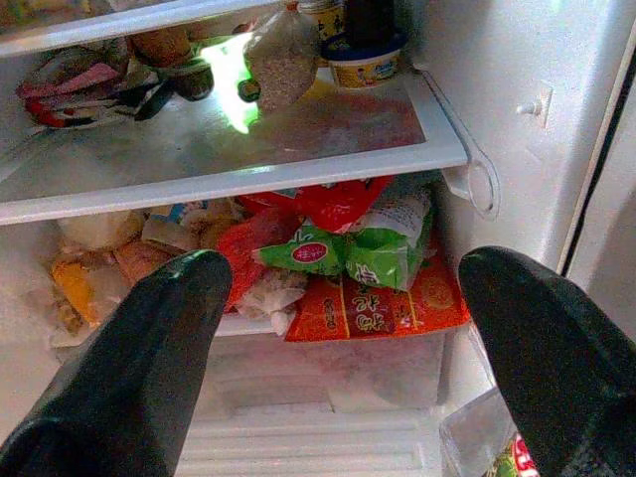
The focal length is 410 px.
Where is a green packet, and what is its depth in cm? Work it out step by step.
Pixel: (314, 250)
Opposite edges: (296, 270), (303, 223)
Apparent span = sqrt((303 - 296)^2 + (270 - 223)^2) = 48 px
Actual span ≈ 5.6 cm
Depth = focal length * actual span / apparent span = 410 * 5.6 / 48 = 47.8 cm
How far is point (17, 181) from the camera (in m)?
0.48
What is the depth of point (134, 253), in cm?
54.4
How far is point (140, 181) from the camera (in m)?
0.42
